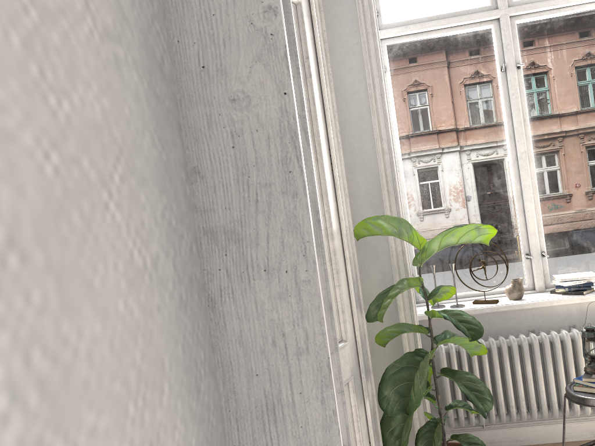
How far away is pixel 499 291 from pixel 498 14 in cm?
189

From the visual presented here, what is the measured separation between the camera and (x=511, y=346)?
127 inches

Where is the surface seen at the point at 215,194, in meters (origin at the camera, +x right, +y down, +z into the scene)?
(-0.04, -0.01, 0.23)

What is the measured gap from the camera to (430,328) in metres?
2.69

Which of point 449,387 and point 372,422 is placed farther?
point 449,387

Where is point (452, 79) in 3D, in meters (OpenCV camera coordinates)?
(1.08, -1.03, 3.60)

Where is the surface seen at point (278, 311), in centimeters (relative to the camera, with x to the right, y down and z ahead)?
(-1, 4, 23)

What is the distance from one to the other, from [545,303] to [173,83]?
3505 mm

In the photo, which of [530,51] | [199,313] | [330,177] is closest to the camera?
[199,313]

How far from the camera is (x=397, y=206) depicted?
124 inches

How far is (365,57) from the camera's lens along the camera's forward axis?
10.2ft

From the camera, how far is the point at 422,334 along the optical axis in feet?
11.3

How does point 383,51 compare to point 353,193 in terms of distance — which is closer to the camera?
point 353,193

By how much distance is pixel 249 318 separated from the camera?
9.0 inches

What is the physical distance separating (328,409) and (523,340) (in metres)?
3.35

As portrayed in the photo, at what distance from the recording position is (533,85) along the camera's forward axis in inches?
139

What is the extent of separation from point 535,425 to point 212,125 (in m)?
3.75

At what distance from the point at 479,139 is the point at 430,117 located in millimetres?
366

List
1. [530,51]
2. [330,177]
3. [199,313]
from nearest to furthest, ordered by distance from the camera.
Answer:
[199,313]
[330,177]
[530,51]

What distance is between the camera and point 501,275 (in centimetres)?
360

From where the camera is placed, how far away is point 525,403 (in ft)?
11.1

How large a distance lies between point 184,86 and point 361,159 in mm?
3004

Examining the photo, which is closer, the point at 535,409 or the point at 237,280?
the point at 237,280
